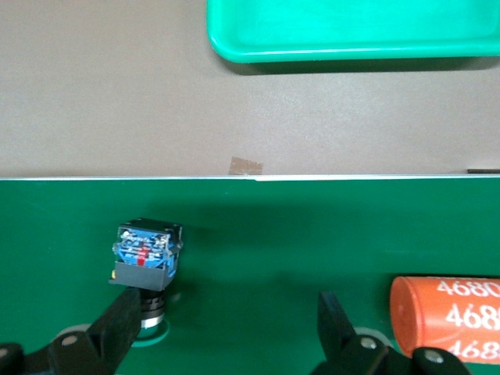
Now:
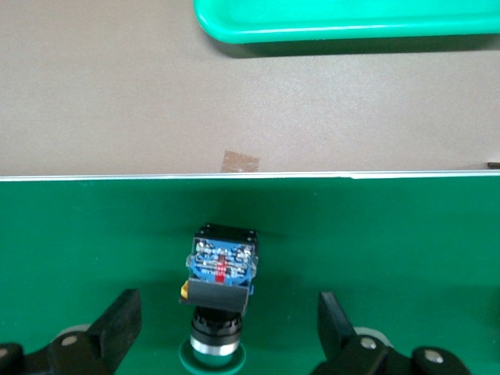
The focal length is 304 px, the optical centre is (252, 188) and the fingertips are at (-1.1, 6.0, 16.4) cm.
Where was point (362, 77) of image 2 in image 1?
[354, 93]
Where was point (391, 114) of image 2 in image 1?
[380, 125]
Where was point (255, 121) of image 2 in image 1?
[259, 131]
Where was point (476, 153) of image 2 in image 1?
[457, 161]
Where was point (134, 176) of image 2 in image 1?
[144, 177]
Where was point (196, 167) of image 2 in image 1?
[206, 171]
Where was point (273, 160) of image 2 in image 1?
[275, 166]
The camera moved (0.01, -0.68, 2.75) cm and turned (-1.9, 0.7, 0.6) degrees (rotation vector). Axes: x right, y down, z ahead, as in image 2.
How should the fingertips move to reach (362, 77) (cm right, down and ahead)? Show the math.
In image 1: (354, 93)
Lens distortion: small
Without the rotation = (354, 93) rotated by (1.9, -0.7, -0.6) degrees = (350, 81)
Disparity in x = 350 − 362 = -12 px
Pixels from centre = 350 − 252 = 98 px
Depth = (focal length × move right − pixels from centre × move ahead) ÷ disparity = (304 × 0.01 − 98 × 2.75) ÷ (-12) = (3.04 − 269.5) ÷ (-12) = -266.46 ÷ (-12) = 22.2 cm
Right of the camera = (x − centre x) × depth ÷ focal length = (362 − 252) × 22.2 ÷ 304 = 8.0 cm
Down from the camera = (y − centre y) × depth ÷ focal length = (77 − 188) × 22.2 ÷ 304 = -8.1 cm
From the fingertips = (right, down, depth) − fingertips = (8.0, -8.1, 22.2) − (-1.1, 6.0, 16.4) = (9.1, -14.1, 5.8) cm
Would the fingertips close on that exact spot? no
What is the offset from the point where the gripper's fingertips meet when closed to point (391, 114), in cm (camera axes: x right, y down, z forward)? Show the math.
In image 1: (380, 125)
Lens distortion: small
Without the rotation = (380, 125) rotated by (1.9, -0.7, -0.6) degrees = (376, 113)
Disparity in x = 376 − 391 = -15 px
Pixels from centre = 376 − 252 = 124 px
Depth = (focal length × move right − pixels from centre × move ahead) ÷ disparity = (304 × 0.01 − 124 × 2.75) ÷ (-15) = (3.04 − 341) ÷ (-15) = -337.96 ÷ (-15) = 22.5 cm
Right of the camera ≈ 10.4 cm
Down from the camera ≈ -5.6 cm
From the fingertips = (right, down, depth) − fingertips = (10.4, -5.6, 22.5) − (-1.1, 6.0, 16.4) = (11.5, -11.6, 6.1) cm
Would the fingertips close on that exact spot? no
